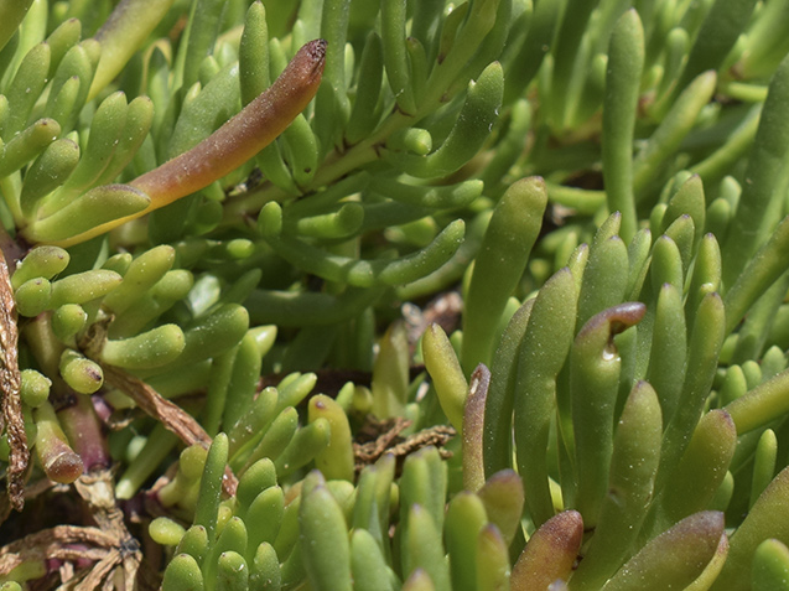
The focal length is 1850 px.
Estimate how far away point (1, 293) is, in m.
0.166
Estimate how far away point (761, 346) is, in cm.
17.8
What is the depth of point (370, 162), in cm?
18.4
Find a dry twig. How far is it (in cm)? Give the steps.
Location: (165, 414)
Edges: (104, 364), (238, 481)
Apparent size = √((238 - 104)² + (481 - 364)²) = 178 px
Physical size ≈ 1.7 cm
Depth = focal length · physical size / apparent size = 1850 · 1.7 / 178 = 17.7 cm
